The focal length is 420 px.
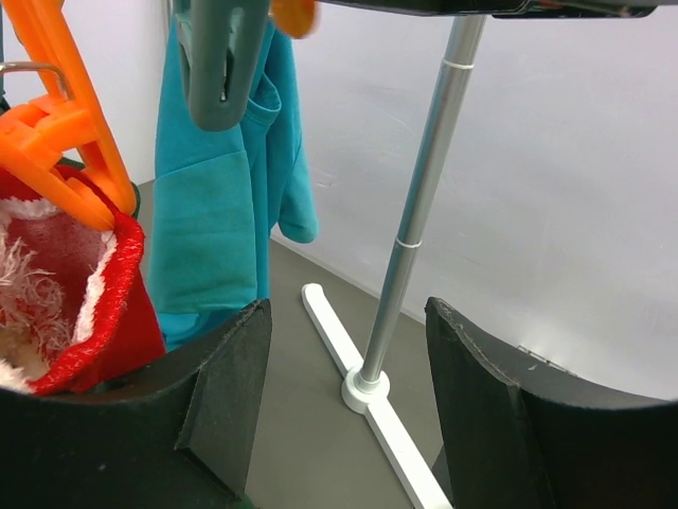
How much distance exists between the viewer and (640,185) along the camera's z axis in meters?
0.458

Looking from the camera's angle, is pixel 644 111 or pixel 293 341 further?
pixel 293 341

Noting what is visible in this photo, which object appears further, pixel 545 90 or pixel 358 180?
pixel 358 180

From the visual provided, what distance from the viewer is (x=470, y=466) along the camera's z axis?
3.67 inches

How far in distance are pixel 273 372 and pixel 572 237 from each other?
422 millimetres

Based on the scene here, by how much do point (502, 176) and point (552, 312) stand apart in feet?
0.695

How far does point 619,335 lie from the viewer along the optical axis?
0.552m

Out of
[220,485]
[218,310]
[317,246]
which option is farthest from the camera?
[317,246]

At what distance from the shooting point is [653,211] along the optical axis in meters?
0.463

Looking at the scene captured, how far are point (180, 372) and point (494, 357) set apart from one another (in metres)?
0.066

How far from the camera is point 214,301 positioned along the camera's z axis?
1.017 ft

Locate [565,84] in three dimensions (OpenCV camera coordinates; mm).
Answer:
(244, -189, 453)

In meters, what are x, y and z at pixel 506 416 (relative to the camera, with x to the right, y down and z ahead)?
(0.028, 0.028, 0.071)

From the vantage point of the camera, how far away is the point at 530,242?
555mm

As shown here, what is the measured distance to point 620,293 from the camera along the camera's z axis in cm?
52.4

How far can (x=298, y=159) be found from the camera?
0.337 meters

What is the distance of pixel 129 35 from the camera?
2.160ft

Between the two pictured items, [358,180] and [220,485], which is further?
[358,180]

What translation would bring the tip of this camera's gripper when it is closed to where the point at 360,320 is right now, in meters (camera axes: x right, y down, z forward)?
(0.024, 0.081, 0.487)

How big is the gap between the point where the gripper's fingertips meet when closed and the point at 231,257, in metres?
0.167

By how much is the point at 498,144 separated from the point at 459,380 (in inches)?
18.87

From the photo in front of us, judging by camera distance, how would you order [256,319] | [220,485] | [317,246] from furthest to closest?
[317,246] > [256,319] > [220,485]

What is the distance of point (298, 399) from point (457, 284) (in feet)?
0.981

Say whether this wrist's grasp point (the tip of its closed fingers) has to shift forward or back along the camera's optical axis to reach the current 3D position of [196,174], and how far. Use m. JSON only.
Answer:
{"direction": "forward", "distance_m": 0.115}

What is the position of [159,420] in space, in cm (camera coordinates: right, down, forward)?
(-2.9, 2.5, 6.3)

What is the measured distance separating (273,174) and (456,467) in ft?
0.847

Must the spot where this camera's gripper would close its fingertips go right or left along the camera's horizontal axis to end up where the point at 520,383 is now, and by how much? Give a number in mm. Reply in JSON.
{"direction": "right", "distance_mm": 31}
